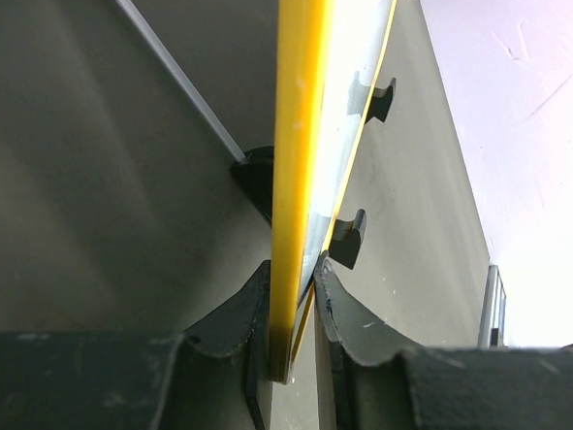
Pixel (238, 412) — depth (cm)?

7.8cm

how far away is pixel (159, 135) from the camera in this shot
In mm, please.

141mm

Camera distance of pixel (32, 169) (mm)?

103mm

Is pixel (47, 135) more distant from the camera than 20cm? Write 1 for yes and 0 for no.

0

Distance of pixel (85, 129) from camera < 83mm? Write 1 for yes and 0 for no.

0

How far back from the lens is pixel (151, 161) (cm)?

13.6cm

